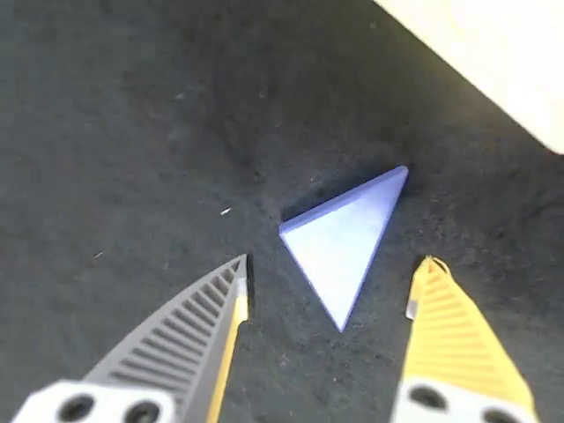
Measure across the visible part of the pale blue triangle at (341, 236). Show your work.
Actual size: about 3.1 cm
Endpoints: (295, 217), (375, 250)
Size in pixels = sqrt((375 - 295)^2 + (250 - 217)^2) = 87 px
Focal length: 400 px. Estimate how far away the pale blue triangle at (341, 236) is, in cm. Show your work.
Depth = focal length * actual size / size in pixels = 400 * 3.1 / 87 = 14.3 cm
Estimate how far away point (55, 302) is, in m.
0.181
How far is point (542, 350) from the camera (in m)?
0.165
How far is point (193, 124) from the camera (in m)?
0.142
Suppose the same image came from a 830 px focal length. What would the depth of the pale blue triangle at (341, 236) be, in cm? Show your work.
Depth = focal length * actual size / size in pixels = 830 * 3.1 / 87 = 29.6 cm
